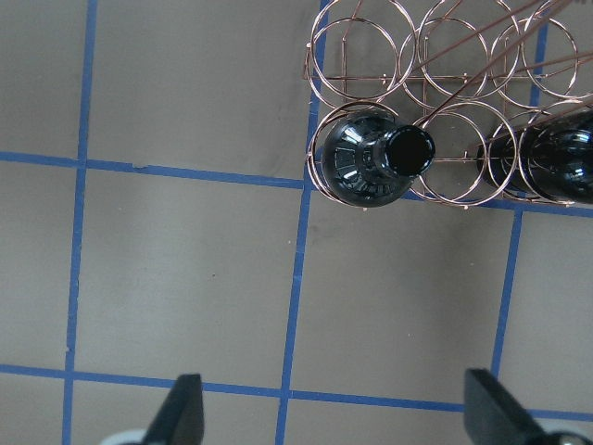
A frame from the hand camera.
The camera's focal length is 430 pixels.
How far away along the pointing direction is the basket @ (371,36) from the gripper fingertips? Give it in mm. around 315 millimeters
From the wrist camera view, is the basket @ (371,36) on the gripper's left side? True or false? false
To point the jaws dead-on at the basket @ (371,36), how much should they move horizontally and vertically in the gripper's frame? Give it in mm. 64 millimeters to the right, 227 millimeters up
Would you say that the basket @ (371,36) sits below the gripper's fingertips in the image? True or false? false
